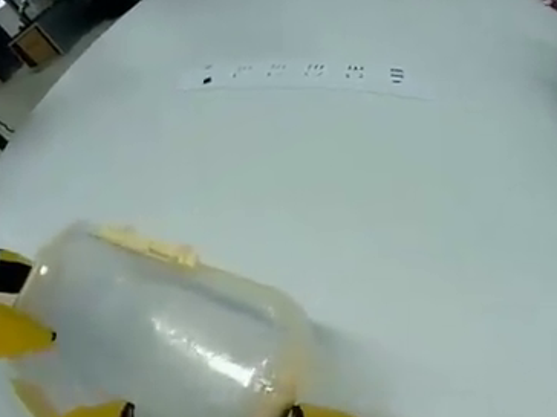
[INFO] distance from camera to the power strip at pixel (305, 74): 31.9 centimeters
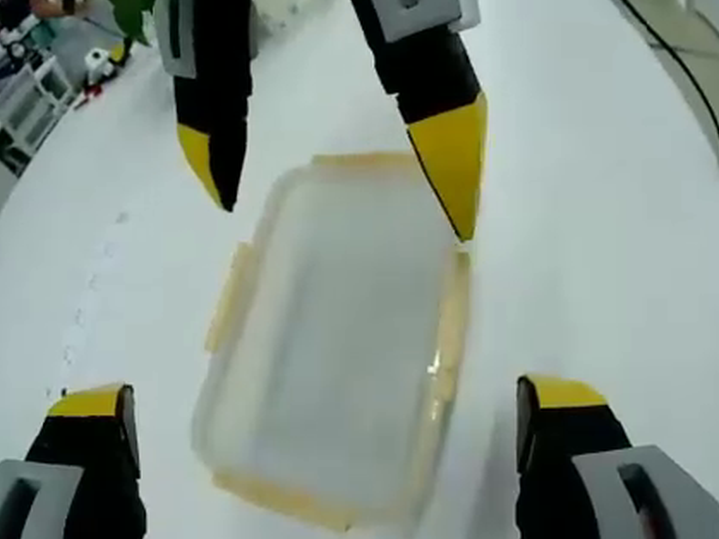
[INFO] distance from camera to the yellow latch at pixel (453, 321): 20.7 centimeters
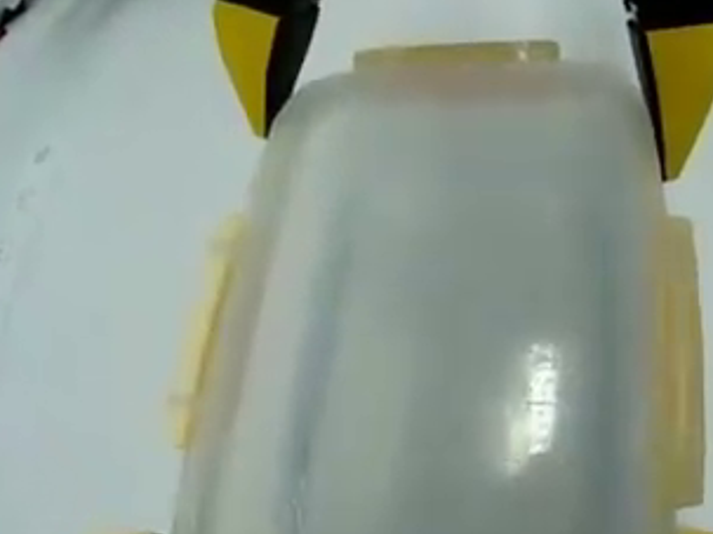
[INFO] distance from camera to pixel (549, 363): 13.5 centimeters
